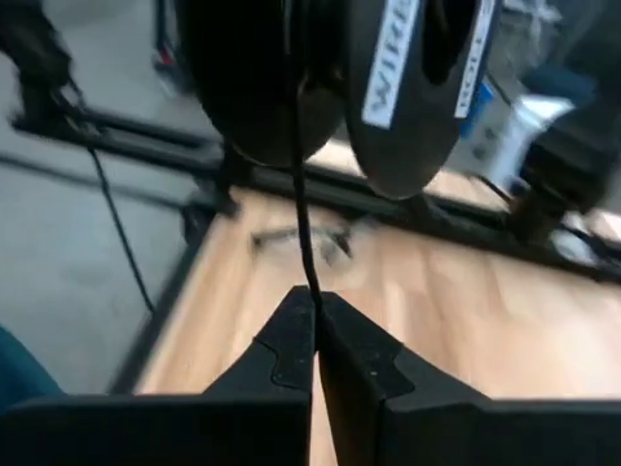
sensor-to-surface at 544,346 distance ... 41.5 centimeters
the surface at 3,141 or the surface at 534,360 nearer camera ... the surface at 534,360
depth of the surface at 603,104 ... 42.6 centimeters
the surface at 453,447 depth (from camera) ... 4.3 centimeters
range the surface at 261,249 to the surface at 544,346 ... 28.7 centimeters
the surface at 453,447 to the surface at 3,141 dist ... 211.3 centimeters
larger camera distance the surface at 525,260 or the surface at 261,249 ... the surface at 525,260
